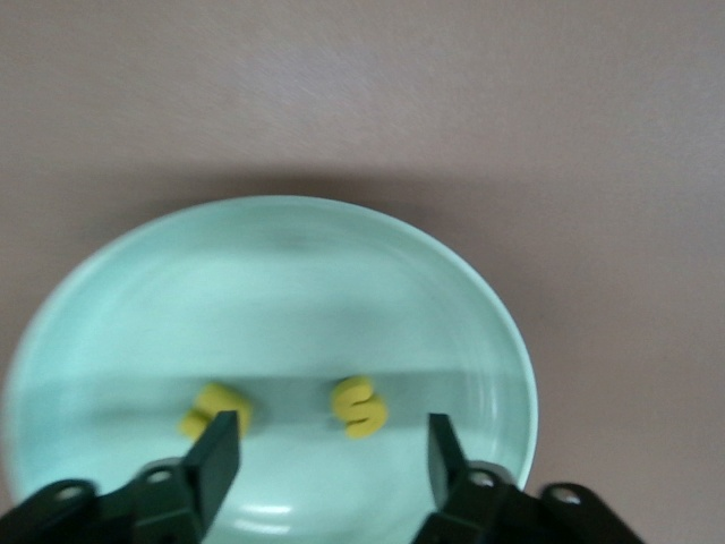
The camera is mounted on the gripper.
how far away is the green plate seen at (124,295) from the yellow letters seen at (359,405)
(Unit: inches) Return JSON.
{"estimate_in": 4.0}

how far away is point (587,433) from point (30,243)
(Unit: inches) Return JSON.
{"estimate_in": 10.0}

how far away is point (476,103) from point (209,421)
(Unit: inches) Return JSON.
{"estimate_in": 6.6}

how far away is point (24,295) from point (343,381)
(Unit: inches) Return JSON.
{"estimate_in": 5.2}

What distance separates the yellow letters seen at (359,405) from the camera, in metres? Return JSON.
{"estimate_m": 0.184}

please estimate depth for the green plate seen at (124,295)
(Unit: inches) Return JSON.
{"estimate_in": 6.4}

